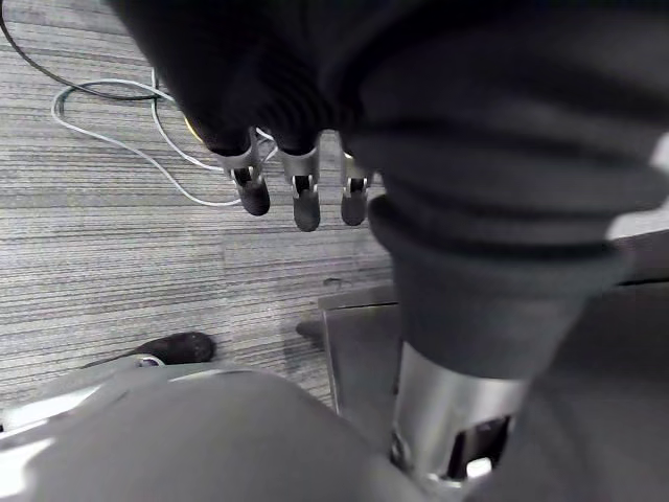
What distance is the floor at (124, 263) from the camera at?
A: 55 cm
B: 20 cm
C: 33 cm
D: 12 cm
A: 55 cm
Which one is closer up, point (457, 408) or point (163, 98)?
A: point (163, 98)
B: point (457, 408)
B: point (457, 408)
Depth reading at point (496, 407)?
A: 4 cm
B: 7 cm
B: 7 cm
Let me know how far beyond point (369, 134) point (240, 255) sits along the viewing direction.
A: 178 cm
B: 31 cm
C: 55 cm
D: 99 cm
C: 55 cm
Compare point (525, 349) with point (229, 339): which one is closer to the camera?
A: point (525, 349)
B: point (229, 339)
A: point (525, 349)
